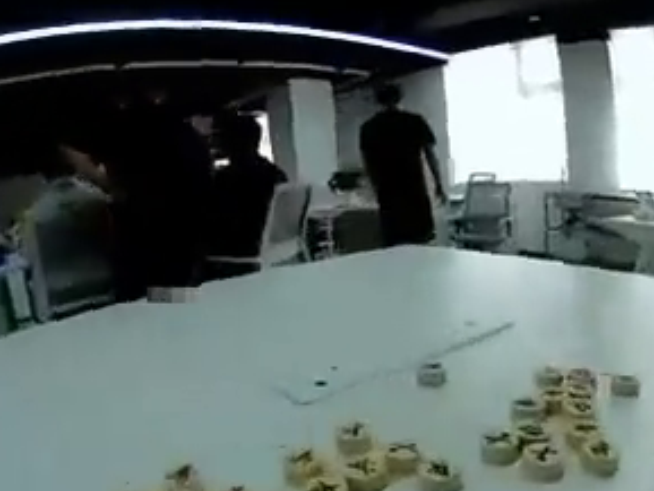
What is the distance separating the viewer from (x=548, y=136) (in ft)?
15.683

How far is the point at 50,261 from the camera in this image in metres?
2.106

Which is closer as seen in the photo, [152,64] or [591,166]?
[591,166]

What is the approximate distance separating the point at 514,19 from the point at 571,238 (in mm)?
2550

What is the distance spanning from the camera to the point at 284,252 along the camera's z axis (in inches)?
91.26

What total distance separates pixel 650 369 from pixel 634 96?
4798 mm

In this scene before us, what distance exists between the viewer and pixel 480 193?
14.596 ft

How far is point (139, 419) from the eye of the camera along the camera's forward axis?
0.363 metres

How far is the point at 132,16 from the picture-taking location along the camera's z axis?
11.200ft

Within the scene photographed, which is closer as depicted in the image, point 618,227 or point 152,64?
point 618,227

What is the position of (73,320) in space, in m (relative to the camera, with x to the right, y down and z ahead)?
(-0.462, 0.116, 0.777)

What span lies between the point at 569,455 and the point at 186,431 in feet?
0.920

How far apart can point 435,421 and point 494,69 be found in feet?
18.741

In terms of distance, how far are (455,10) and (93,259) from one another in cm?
411.1

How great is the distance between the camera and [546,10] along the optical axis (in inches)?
163.46

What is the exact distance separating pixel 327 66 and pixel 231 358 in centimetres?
631.6

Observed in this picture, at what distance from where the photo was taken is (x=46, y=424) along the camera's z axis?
36.0 centimetres

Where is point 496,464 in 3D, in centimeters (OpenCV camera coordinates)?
(10.6, 13.3, 26.0)

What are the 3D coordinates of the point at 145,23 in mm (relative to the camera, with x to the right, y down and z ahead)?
(-1493, -1936, 3531)

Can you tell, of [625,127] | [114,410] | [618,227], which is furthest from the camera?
[625,127]

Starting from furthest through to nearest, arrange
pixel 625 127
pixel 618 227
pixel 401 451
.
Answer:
pixel 625 127 > pixel 618 227 > pixel 401 451

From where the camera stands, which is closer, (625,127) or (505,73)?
(625,127)

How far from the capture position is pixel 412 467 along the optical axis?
0.860ft
